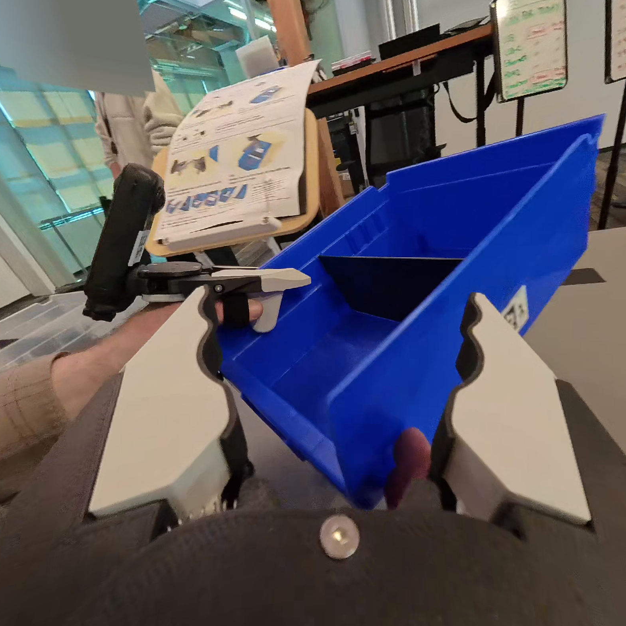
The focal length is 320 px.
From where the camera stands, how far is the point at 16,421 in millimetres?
245

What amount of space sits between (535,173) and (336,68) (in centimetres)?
153.7

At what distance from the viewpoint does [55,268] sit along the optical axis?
4.867 m

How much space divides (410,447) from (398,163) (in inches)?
86.81

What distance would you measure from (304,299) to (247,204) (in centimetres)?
27.1

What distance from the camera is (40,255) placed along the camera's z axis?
15.572ft

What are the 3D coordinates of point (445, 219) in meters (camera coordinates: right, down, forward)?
(0.149, -0.104, 0.346)

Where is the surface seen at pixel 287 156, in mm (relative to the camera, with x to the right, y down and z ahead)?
(-38, -260, 539)

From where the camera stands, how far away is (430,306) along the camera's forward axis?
5.36 inches

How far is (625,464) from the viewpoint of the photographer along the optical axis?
0.194 feet

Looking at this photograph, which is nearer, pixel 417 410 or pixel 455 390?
pixel 455 390

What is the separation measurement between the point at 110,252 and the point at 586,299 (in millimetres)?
535

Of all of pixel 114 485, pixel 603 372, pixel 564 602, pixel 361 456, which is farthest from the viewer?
pixel 603 372

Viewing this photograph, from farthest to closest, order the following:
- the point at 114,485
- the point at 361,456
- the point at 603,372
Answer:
the point at 603,372 > the point at 361,456 > the point at 114,485

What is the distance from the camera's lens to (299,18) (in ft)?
7.571

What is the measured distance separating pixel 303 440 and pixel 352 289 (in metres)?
0.190

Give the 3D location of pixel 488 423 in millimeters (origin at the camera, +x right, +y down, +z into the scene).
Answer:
(40, 25, 69)

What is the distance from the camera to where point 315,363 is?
31.7cm

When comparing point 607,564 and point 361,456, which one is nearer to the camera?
point 607,564

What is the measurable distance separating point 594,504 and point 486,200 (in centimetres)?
31.4

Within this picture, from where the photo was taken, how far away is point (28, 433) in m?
0.246

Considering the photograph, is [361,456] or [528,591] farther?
[361,456]

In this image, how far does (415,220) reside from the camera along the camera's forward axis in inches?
14.66
